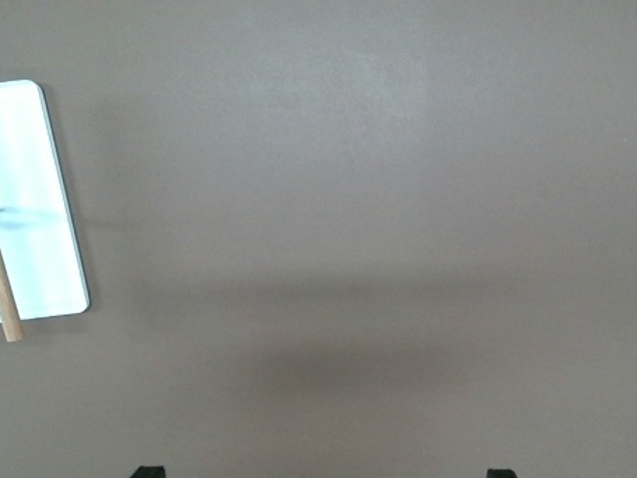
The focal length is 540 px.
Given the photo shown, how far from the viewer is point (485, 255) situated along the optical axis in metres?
0.572

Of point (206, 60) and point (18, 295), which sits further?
point (18, 295)

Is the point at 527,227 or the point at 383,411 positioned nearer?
the point at 527,227

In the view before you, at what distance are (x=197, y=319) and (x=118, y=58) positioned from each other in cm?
27.7

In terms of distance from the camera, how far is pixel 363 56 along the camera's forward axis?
0.551 metres

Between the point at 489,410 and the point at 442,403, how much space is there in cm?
5.6

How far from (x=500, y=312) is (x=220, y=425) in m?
0.342

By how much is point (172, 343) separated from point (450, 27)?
1.447 ft

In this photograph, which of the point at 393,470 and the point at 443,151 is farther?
the point at 393,470

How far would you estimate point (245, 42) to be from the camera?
0.556 metres

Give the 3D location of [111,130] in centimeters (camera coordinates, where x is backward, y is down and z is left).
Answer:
(-57.6, -10.9, 20.9)

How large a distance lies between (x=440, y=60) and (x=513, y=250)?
21.1cm

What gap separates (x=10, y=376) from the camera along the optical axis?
61.9 cm

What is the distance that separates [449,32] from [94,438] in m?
0.586

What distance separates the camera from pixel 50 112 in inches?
22.68

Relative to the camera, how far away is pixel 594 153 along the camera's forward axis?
1.807ft

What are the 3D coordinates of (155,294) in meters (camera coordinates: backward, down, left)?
(-0.597, 0.060, 0.174)

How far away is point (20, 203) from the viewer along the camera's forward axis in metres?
0.584

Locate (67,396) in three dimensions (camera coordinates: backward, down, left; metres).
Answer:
(-0.619, 0.177, 0.280)

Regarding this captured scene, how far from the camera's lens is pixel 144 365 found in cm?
60.9

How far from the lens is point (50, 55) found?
568 millimetres
